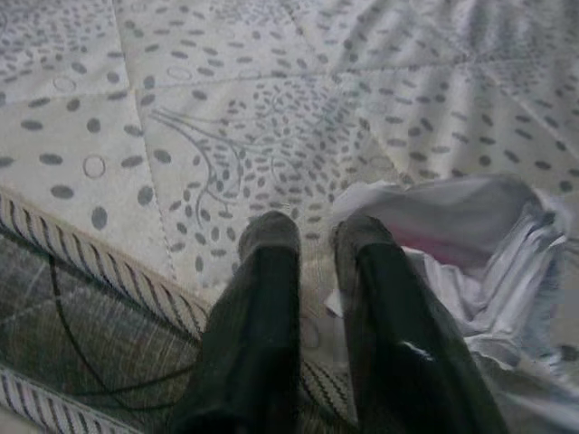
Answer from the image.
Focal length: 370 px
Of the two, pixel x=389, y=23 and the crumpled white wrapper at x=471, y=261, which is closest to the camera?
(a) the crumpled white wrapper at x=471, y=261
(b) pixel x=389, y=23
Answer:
(a) the crumpled white wrapper at x=471, y=261
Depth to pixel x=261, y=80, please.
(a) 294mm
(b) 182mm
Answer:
(b) 182mm
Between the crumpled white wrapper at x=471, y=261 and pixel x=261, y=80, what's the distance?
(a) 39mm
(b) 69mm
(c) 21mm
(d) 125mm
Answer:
(d) 125mm
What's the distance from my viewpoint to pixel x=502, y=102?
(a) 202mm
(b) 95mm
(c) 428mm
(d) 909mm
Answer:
(a) 202mm
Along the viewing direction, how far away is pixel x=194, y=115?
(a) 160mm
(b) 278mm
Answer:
(a) 160mm
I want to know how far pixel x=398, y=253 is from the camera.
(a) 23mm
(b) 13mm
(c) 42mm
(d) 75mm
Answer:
(d) 75mm
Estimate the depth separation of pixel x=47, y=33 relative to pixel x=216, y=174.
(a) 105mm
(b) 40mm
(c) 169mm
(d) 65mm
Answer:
(b) 40mm
